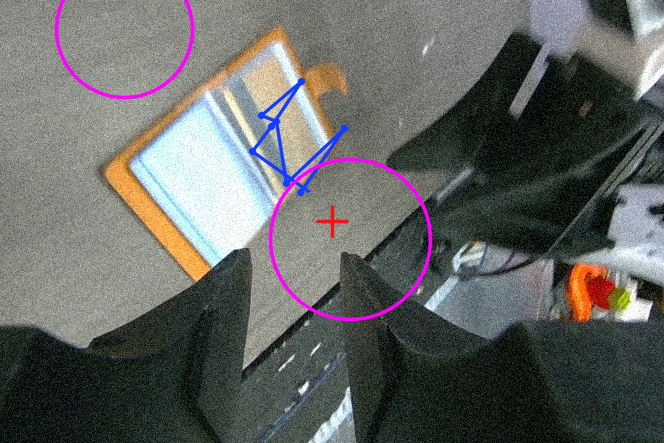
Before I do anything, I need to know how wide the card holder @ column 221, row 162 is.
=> 3.9 inches
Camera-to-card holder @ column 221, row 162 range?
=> 10.9 inches
